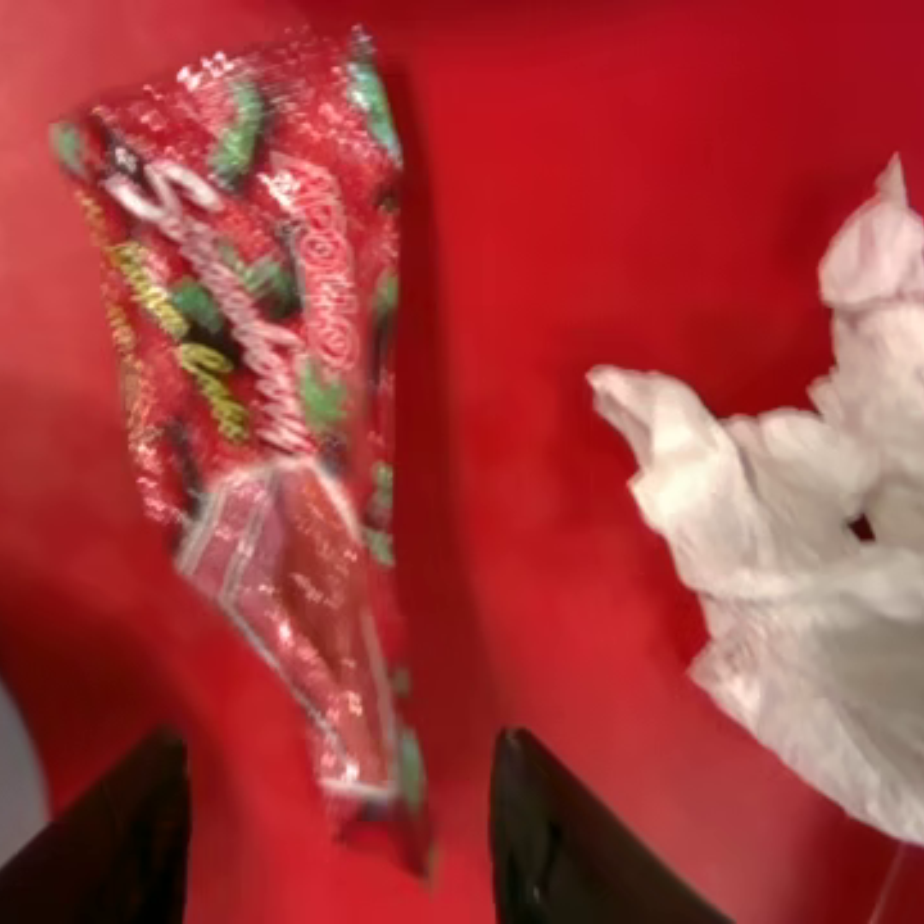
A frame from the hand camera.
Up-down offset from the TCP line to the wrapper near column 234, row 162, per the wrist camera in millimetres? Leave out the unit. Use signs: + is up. 59
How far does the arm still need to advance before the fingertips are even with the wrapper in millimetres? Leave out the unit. 68
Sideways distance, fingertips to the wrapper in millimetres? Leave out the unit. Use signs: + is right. -17
